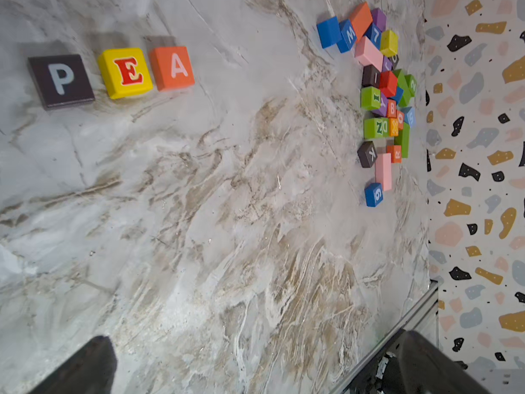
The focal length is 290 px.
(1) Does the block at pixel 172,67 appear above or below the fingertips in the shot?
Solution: above
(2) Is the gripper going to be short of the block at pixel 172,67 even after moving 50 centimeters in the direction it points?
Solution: no
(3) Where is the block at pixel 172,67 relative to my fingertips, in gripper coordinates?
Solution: 70 millimeters left, then 62 millimeters up, then 191 millimeters forward
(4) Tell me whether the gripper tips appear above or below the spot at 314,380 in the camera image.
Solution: above
